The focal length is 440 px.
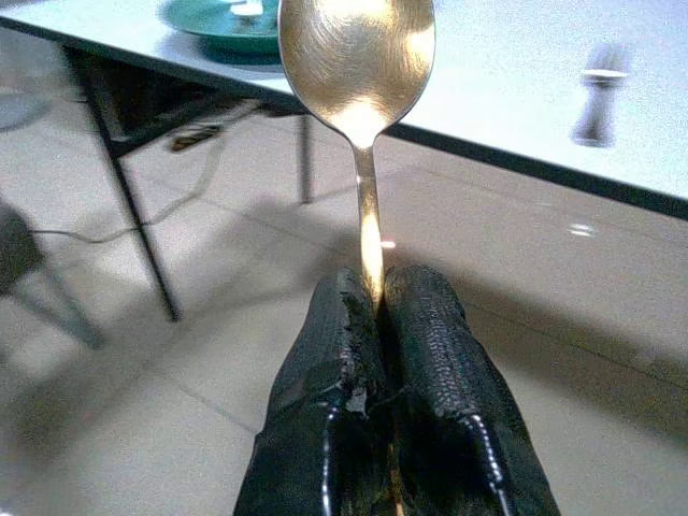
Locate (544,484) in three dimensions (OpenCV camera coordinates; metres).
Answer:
(0.026, 0.030, 0.056)

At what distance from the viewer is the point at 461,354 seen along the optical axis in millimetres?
64

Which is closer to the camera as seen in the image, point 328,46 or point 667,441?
point 328,46

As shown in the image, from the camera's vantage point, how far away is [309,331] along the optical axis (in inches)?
2.87

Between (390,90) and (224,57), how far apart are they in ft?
1.232

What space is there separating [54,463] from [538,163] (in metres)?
0.984

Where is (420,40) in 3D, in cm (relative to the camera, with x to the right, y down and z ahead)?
(2.3, -6.3, 12.9)

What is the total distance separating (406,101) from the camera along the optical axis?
0.422ft

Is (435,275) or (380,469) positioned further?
(435,275)

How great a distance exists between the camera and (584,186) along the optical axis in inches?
11.76

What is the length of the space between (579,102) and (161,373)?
2.984 feet

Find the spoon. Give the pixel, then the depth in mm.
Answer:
(359, 65), 127 mm

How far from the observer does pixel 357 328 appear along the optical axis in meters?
0.071

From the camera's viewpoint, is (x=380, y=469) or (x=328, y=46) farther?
(x=328, y=46)

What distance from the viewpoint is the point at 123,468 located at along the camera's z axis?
0.821m

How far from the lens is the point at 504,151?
31.4 cm

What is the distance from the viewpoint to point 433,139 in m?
0.339

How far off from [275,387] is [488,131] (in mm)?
314
